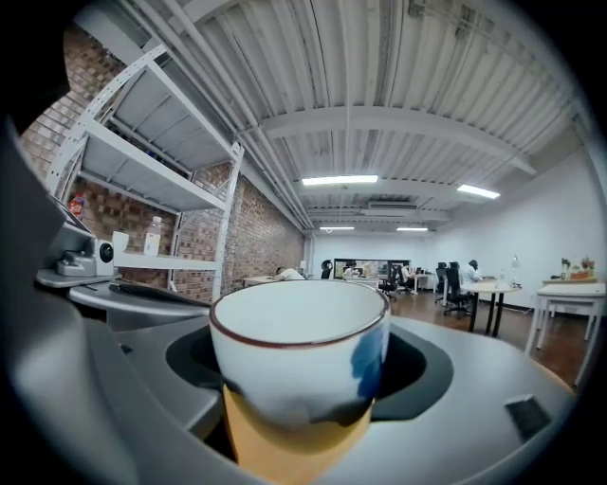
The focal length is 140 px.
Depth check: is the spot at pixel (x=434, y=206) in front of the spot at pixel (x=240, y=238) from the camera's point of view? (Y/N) N.
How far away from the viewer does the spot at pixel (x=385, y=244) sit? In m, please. Approx. 4.44 m.
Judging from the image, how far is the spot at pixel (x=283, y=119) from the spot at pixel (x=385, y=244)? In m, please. Approx. 4.55 m.
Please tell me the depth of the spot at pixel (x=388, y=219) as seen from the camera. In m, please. Approx. 4.22 m.
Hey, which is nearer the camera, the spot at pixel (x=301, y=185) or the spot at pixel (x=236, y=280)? The spot at pixel (x=236, y=280).
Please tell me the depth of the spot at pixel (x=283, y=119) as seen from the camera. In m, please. Approx. 1.41 m.
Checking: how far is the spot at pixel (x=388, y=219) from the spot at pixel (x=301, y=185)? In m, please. Approx. 3.10 m.
